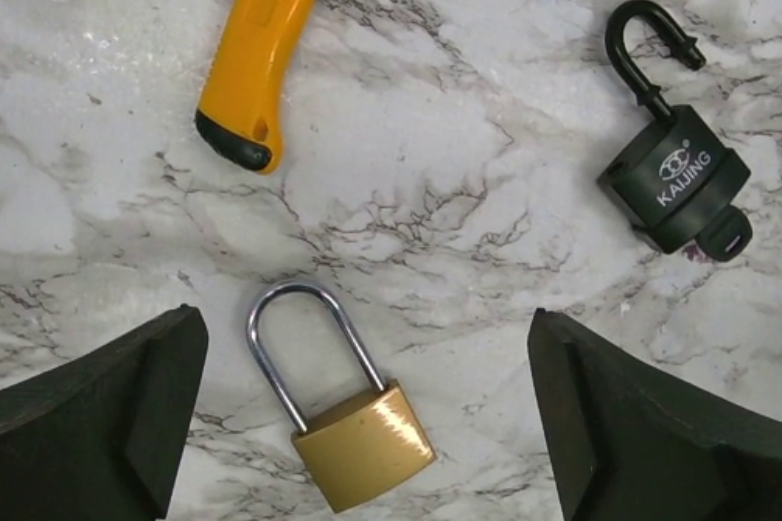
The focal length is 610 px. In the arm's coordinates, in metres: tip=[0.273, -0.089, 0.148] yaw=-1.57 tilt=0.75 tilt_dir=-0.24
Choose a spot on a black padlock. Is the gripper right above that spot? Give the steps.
Black padlock: at (669, 181)
Going straight down, the gripper lands at: (315, 246)
Gap right in the picture ≈ 0.160 m
Gap up in the picture ≈ 0.029 m
Picture right, in the arm's axes = (cos(yaw), sin(yaw)) = (cos(-1.57), sin(-1.57)) = (0.001, -1.000)
Picture up, in the arm's axes = (-sin(yaw), cos(yaw)) = (1.000, 0.001)
Move = gap right · picture right + gap up · picture up = 0.160 · (0.001, -1.000) + 0.029 · (1.000, 0.001) = (0.029, -0.160) m
Target = tip + move = (0.273, -0.089) + (0.029, -0.160) = (0.302, -0.249) m
Distance to move = √(0.029² + (-0.160)²) = 0.163 m
Lined up (within 0.02 m)? 0.163 ≥ 0.02, so no
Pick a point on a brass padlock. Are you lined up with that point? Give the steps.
Brass padlock: at (356, 437)
Going straight down, the gripper lands at: (315, 246)
Gap right in the picture ≈ 0.016 m
Gap up in the picture ≈ -0.089 m
Picture right, in the arm's axes = (cos(yaw), sin(yaw)) = (cos(-1.57), sin(-1.57)) = (0.001, -1.000)
Picture up, in the arm's axes = (-sin(yaw), cos(yaw)) = (1.000, 0.001)
Move = gap right · picture right + gap up · picture up = 0.016 · (0.001, -1.000) + (-0.089) · (1.000, 0.001) = (-0.089, -0.016) m
Target = tip + move = (0.273, -0.089) + (-0.089, -0.016) = (0.184, -0.105) m
Distance to move = √((-0.089)² + (-0.016)²) = 0.090 m
Lined up (within 0.02 m)? 0.090 ≥ 0.02, so no
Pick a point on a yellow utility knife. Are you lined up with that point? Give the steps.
Yellow utility knife: at (271, 17)
Going straight down, the gripper lands at: (315, 246)
Gap right in the picture ≈ -0.018 m
Gap up in the picture ≈ 0.094 m
Picture right, in the arm's axes = (cos(yaw), sin(yaw)) = (cos(-1.57), sin(-1.57)) = (0.001, -1.000)
Picture up, in the arm's axes = (-sin(yaw), cos(yaw)) = (1.000, 0.001)
Move = gap right · picture right + gap up · picture up = -0.018 · (0.001, -1.000) + 0.094 · (1.000, 0.001) = (0.094, 0.018) m
Target = tip + move = (0.273, -0.089) + (0.094, 0.018) = (0.367, -0.071) m
Distance to move = √(0.094² + 0.018²) = 0.096 m
Lined up (within 0.02 m)? 0.096 ≥ 0.02, so no
